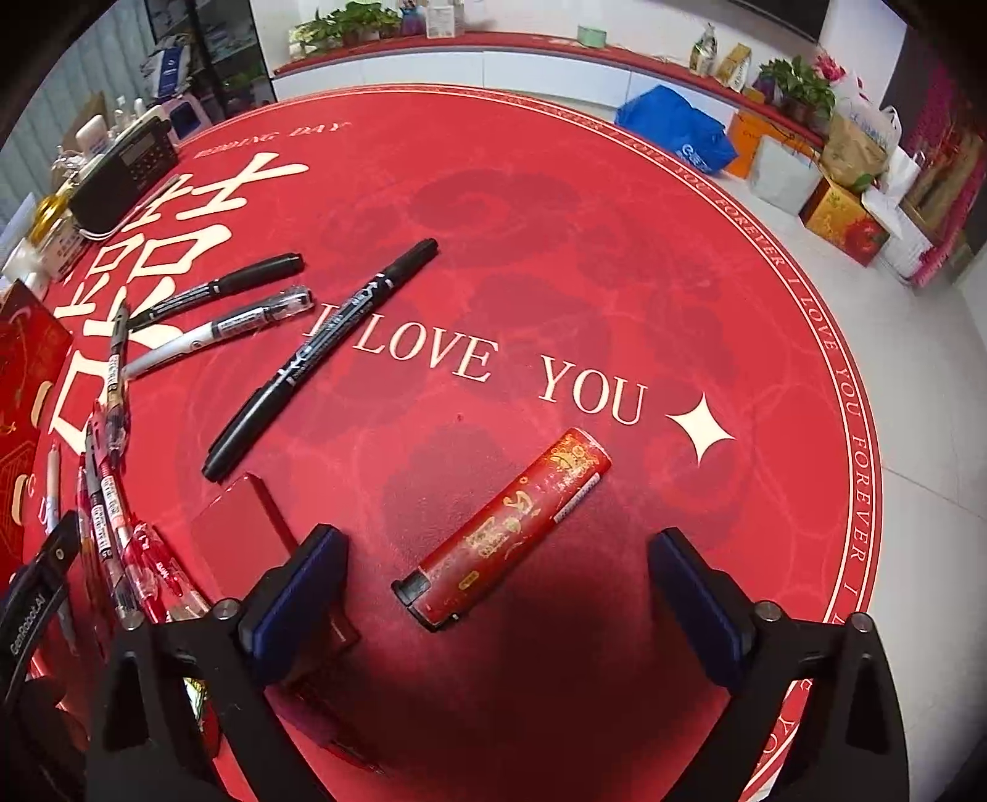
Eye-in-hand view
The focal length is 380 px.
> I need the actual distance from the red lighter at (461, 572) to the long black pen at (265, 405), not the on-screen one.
9.6 cm.
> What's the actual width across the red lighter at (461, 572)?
1.9 cm.
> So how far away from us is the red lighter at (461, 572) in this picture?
10.3 cm.
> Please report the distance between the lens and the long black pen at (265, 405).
12.7 cm.
